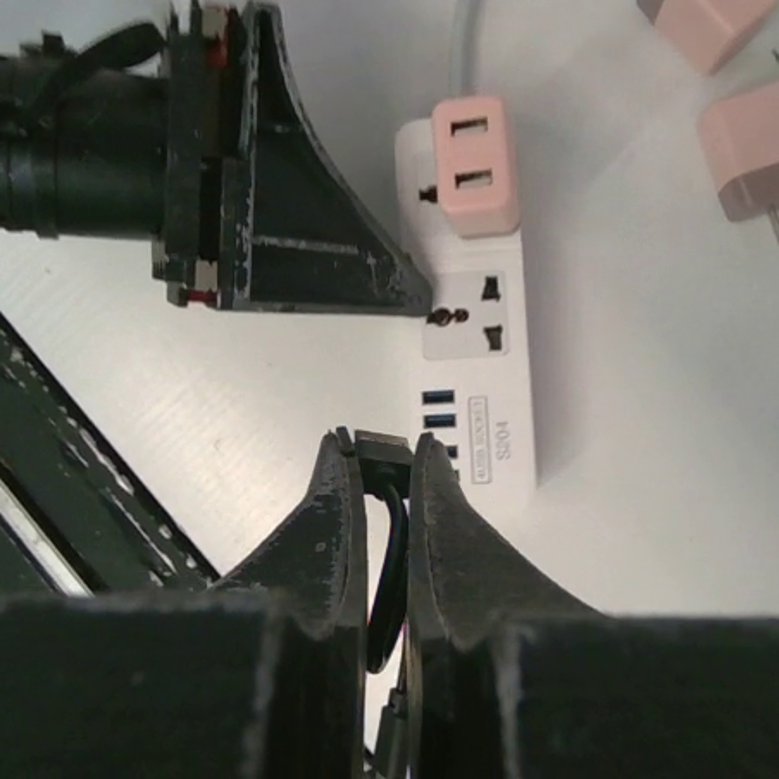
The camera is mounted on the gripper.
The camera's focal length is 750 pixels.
depth check: the white power strip at pixel (471, 404) vs the pink cube-shaped USB charger plug at pixel (471, 119), which is farther

The white power strip.

how long the pink cube-shaped USB charger plug at pixel (471, 119) in real life
Report lengths in cm.

Approx. 4.9 cm.

I'm curious how wide the pink cube-shaped USB charger plug at pixel (471, 119) is. Report lengths in cm.

Approx. 2.7 cm.

